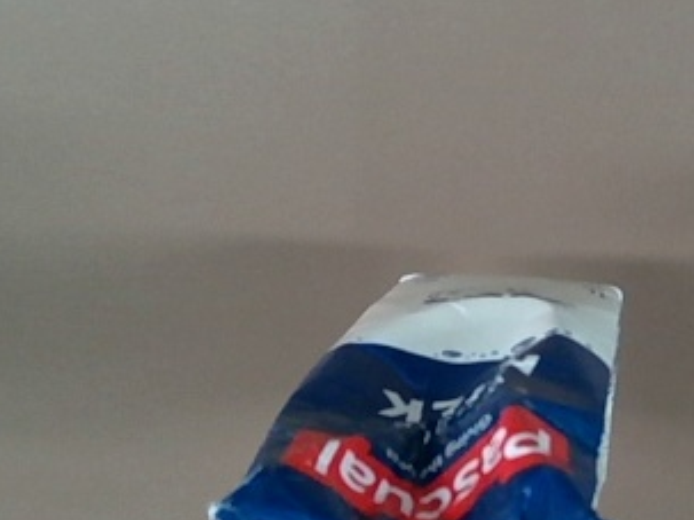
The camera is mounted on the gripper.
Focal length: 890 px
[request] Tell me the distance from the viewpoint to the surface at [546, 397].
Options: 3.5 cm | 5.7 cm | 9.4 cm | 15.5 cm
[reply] 15.5 cm
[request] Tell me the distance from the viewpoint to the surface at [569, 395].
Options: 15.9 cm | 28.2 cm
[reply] 15.9 cm
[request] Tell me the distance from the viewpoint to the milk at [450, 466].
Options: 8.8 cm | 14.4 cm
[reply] 14.4 cm
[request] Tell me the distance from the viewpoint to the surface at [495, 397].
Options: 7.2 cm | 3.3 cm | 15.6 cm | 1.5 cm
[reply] 15.6 cm
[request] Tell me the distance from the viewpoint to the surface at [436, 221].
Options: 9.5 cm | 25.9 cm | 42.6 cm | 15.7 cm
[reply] 42.6 cm
